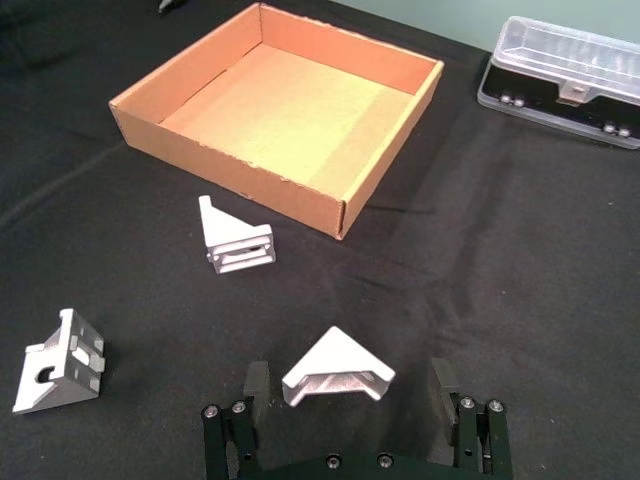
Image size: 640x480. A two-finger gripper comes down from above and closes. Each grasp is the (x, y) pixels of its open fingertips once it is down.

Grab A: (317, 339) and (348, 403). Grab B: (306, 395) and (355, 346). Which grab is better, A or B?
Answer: A

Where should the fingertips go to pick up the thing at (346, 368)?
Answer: [[252, 382], [410, 371]]

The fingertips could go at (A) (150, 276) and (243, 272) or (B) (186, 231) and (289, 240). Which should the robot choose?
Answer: B

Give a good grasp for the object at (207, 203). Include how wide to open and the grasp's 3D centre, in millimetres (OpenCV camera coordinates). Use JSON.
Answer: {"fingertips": [[223, 204], [251, 282]], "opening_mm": 69, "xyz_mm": [-56, 0, 266]}

